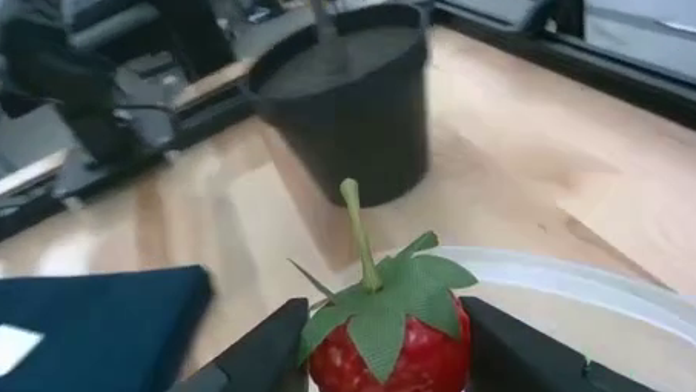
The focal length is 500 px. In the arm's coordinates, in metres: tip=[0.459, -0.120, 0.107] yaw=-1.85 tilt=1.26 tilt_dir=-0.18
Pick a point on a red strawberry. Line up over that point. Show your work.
Red strawberry: pixel (389, 365)
Where the gripper would land: (384, 315)
Offset right in the image: about 0.002 m
Offset up in the image: about -0.020 m
Image right, in the arm's axes = (cos(yaw), sin(yaw)) = (cos(-1.85), sin(-1.85)) = (-0.276, -0.961)
Image up, in the arm's axes = (-sin(yaw), cos(yaw)) = (0.961, -0.276)
Move = offset right * image right + offset up * image up = 0.002 * (-0.276, -0.961) + (-0.020) * (0.961, -0.276) = (-0.020, 0.004) m
Target = tip + move = (0.459, -0.120) + (-0.020, 0.004) = (0.439, -0.116) m
Length of the move = sqrt((-0.020)^2 + 0.004^2) = 0.02040 m
Lined up before moving (within 0.02 m)? 0.02040 >= 0.02, so no
